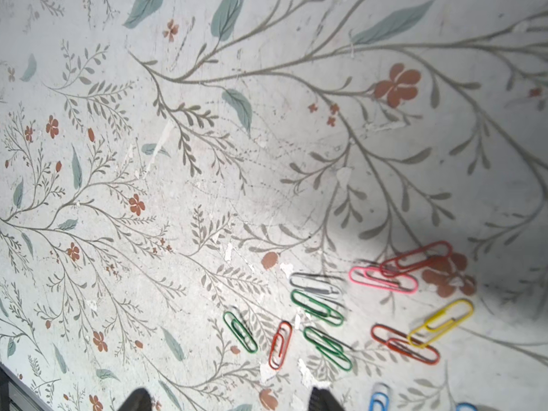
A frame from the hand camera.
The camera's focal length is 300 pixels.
If a sheet slid horizontally across the camera's lens and covered the yellow paperclip located at (453, 322) before the green paperclip located at (326, 314), which side did it come in from, right or left?
Answer: right
Which direction, right or left, should a viewer glance to move from the green paperclip located at (326, 314) over to the yellow paperclip located at (453, 322) in this picture?
Answer: right
